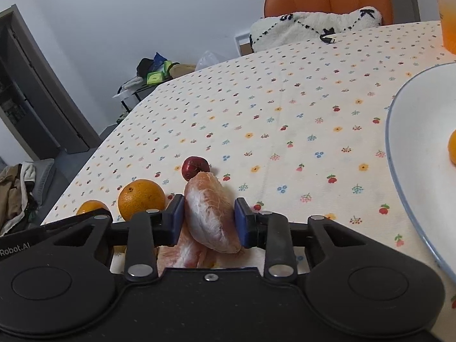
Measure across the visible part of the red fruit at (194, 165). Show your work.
Real size ≈ 2.4 cm
Endpoints: (181, 172), (206, 161)
Size in pixels = √((206 − 181)² + (172 − 161)²) = 27 px
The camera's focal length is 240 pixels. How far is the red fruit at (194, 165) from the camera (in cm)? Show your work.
Depth = focal length × real size ÷ size in pixels = 240 × 2.4 ÷ 27 = 21.3 cm
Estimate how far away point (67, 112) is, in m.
2.429
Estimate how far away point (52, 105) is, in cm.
239.4
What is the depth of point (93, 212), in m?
0.174
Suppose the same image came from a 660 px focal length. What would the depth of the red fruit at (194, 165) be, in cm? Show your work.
Depth = focal length × real size ÷ size in pixels = 660 × 2.4 ÷ 27 = 58.7 cm
